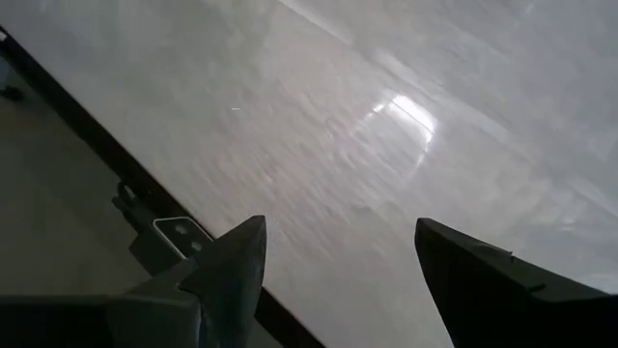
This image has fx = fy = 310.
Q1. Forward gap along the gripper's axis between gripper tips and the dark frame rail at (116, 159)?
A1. Around 17.0cm.

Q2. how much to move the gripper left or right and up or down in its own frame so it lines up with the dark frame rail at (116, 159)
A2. Left: 18.7cm; down: 3.0cm.

